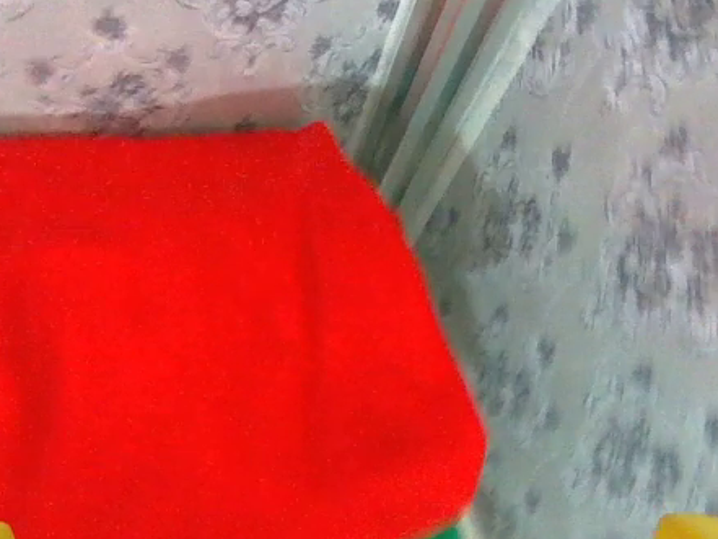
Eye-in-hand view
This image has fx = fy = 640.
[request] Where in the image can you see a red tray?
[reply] can't see any red tray
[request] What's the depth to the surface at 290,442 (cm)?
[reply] 22.1cm
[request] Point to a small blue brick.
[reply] not in frame
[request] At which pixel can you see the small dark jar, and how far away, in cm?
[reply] not in frame
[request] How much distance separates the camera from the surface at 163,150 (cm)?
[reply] 26.7cm
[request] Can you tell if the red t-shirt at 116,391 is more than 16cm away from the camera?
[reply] yep
